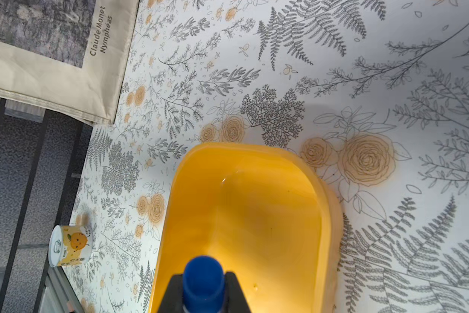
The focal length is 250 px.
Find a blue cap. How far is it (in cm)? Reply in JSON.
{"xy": [202, 272], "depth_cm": 8.4}
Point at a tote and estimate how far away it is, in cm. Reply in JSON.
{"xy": [41, 7], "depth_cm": 49.7}
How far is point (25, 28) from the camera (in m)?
0.486
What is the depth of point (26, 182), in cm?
63.3
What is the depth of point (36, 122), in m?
0.632
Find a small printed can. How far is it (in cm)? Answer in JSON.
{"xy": [72, 239], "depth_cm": 50.2}
